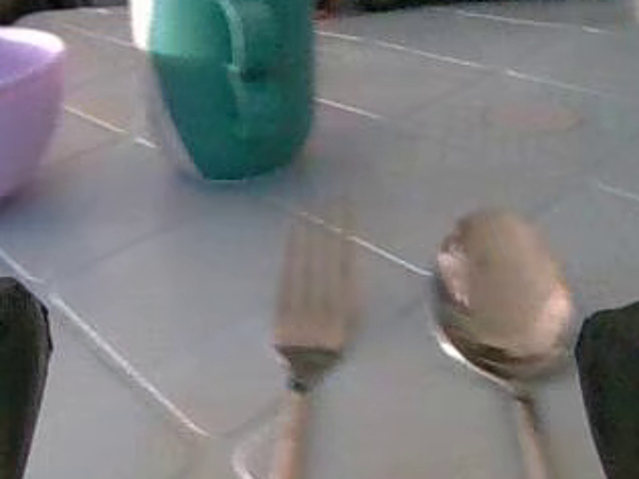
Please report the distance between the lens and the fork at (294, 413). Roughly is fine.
221 mm
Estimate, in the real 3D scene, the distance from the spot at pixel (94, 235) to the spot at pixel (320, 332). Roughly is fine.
117 mm
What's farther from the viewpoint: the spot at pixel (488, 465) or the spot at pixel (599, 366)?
The spot at pixel (488, 465)
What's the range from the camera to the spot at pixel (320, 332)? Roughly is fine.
256 mm
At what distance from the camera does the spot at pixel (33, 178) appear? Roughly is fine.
384 mm
